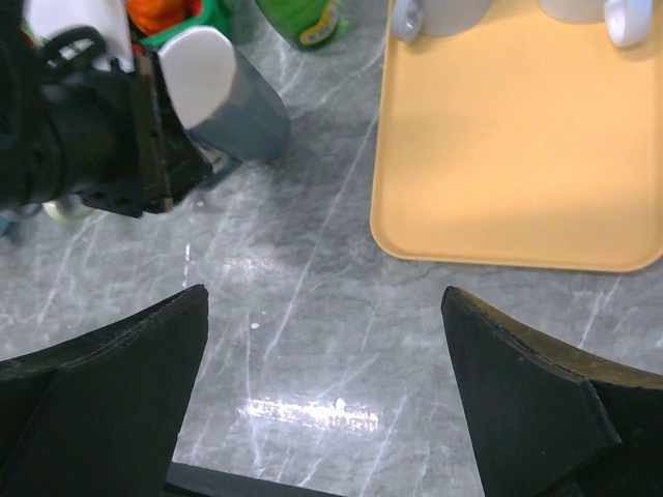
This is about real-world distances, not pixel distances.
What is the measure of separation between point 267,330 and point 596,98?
0.342 metres

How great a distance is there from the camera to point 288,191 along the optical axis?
398 mm

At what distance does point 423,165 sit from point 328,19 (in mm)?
167

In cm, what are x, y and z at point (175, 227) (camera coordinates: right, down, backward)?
(-17.4, -2.0, -43.1)

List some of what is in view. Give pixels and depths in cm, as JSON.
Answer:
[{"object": "yellow tray", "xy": [497, 176], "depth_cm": 33.9}]

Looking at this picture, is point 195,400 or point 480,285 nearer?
point 480,285

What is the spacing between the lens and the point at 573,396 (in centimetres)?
6.6

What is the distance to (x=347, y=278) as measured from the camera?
1.198 ft

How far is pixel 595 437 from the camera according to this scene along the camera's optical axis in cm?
6.0

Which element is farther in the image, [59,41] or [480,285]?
[480,285]

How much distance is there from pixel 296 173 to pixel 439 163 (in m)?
0.136

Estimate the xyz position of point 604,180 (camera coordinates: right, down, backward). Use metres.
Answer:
(0.206, -0.051, -0.313)

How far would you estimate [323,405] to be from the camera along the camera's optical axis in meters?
0.352

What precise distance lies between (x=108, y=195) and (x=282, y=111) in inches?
6.77

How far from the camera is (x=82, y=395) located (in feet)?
0.255

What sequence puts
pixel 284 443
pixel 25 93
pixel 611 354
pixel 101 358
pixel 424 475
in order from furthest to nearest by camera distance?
pixel 284 443 > pixel 424 475 > pixel 611 354 > pixel 25 93 > pixel 101 358

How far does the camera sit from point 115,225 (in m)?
0.457

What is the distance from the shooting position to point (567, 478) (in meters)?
0.071
